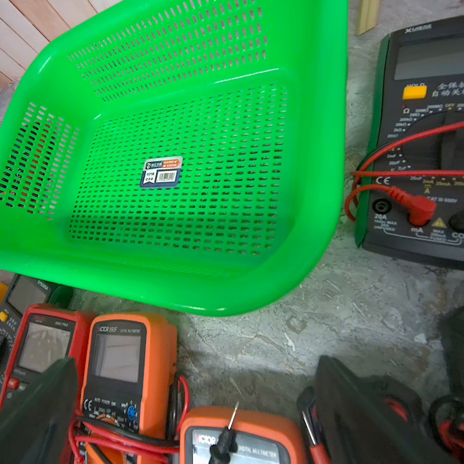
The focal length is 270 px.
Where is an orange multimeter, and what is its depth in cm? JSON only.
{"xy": [130, 370], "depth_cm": 20.7}
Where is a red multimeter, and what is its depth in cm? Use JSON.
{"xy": [53, 332], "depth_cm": 25.0}
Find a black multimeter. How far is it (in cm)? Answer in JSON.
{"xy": [460, 69], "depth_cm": 17.8}
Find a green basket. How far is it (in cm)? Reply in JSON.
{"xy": [206, 77], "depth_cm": 30.8}
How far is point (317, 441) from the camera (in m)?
0.147
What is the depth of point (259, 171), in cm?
25.5
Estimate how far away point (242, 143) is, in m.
0.273
